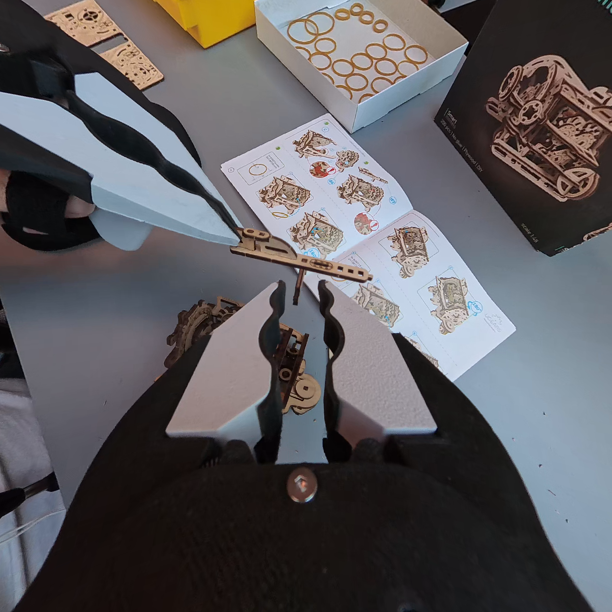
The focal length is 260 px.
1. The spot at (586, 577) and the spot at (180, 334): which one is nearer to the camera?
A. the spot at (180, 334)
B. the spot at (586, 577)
A. the spot at (180, 334)
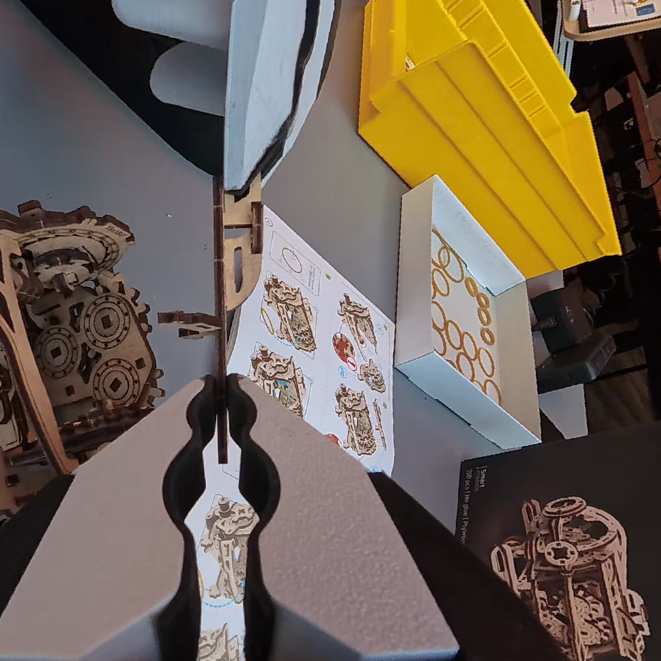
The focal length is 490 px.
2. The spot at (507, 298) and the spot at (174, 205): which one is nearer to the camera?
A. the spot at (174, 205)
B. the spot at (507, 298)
A. the spot at (174, 205)
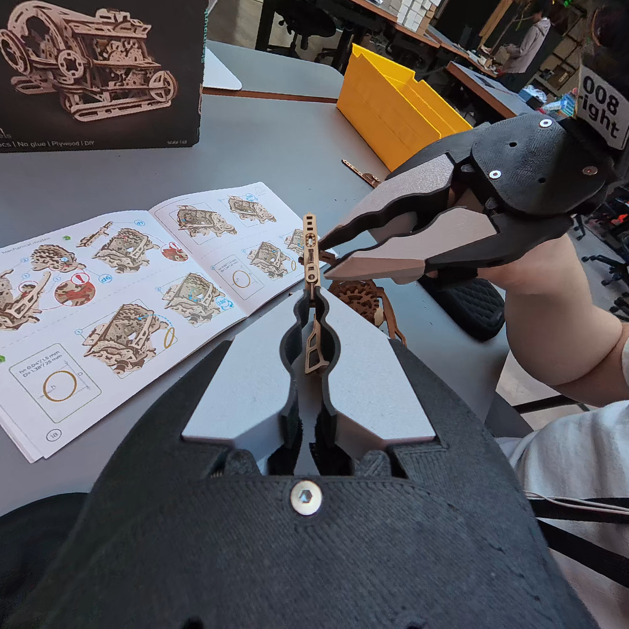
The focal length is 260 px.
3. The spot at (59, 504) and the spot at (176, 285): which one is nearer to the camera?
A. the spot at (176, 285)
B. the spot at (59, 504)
B. the spot at (59, 504)
